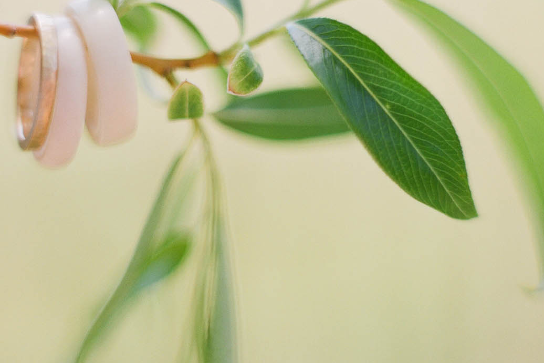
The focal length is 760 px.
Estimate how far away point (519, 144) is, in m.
0.126
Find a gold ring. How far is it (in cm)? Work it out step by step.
Position in the image: (37, 83)
Opposite edges: (29, 149), (43, 15)
Size in pixels = √((43 - 29)² + (149 - 15)²) = 135 px
Real size ≈ 1.9 cm
Distance = focal length · real size / size in pixels = 760 · 1.9 / 135 = 10.7 cm
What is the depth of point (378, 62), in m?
0.108
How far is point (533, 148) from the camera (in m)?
0.125
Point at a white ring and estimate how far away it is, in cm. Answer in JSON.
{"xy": [105, 72], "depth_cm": 10.7}
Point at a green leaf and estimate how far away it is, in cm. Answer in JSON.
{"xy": [511, 126], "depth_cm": 12.6}
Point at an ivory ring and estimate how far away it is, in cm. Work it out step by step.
Position in the image: (66, 98)
Opposite edges: (58, 165), (72, 22)
Size in pixels = √((72 - 58)² + (165 - 22)²) = 144 px
Real size ≈ 2.0 cm
Distance = focal length · real size / size in pixels = 760 · 2.0 / 144 = 10.6 cm
